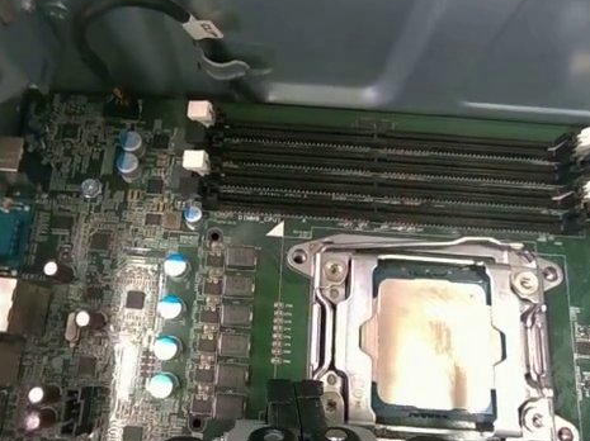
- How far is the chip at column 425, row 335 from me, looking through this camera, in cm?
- 17.7 cm.
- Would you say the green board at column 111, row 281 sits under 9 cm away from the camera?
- No.
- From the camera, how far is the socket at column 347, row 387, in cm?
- 17.3 cm.
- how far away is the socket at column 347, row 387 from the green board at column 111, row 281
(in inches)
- 3.6 in.
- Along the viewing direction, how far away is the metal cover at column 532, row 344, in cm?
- 18.2 cm.
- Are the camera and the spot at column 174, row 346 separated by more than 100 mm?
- Yes.
